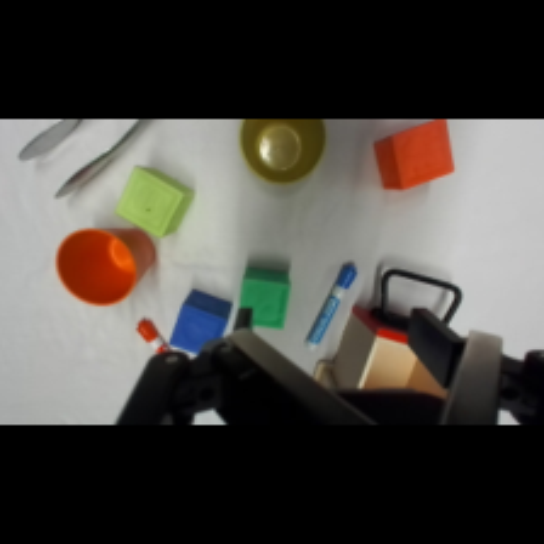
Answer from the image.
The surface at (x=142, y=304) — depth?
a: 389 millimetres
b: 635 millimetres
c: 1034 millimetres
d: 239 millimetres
a

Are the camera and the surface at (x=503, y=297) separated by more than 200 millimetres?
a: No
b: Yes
b

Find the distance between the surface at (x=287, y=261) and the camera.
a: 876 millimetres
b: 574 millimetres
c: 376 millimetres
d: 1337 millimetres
c

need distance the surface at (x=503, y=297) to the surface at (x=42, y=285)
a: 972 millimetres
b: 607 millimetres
b

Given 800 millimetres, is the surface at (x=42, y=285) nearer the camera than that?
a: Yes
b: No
a

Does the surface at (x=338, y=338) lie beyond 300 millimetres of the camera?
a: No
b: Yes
b

